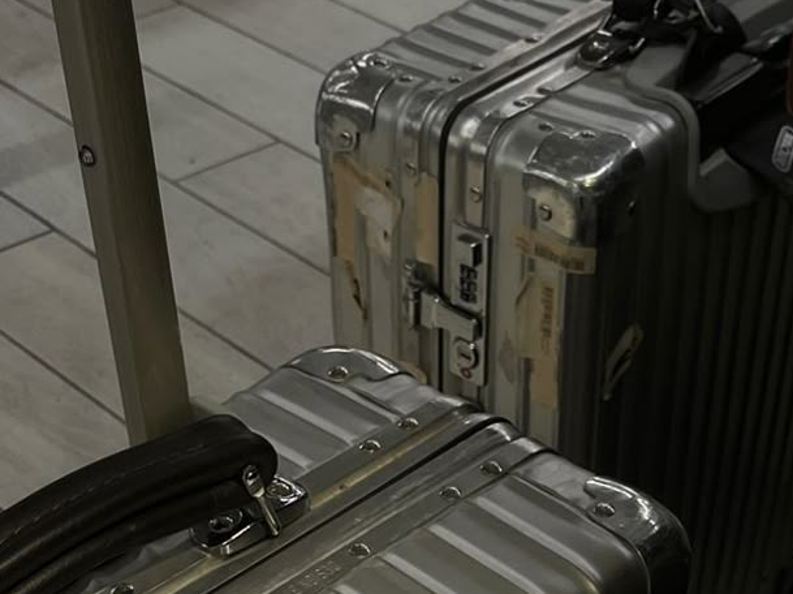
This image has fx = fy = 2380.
What's the z-distance of the metal clasp located at (457, 302) from the camera? Reply in plain English.
From the lens, the metal clasp located at (457, 302) is about 1.23 m away.
How far does the spot at (663, 292) lie from the point of view of this shot? Reply in plain English.
The camera's distance to the spot at (663, 292) comes out to 1.23 m.
what is distance of the spot at (495, 366) to the camera
Reply in plain English.
The estimated depth of the spot at (495, 366) from the camera is 1.24 m.
Estimate depth: the spot at (464, 254). Reply in plain English.
The depth at the spot at (464, 254) is 1.21 m.
Compute the depth of the spot at (705, 189) in camera coordinates. Reply in plain English.
Measured from the camera, the spot at (705, 189) is 1.22 m away.
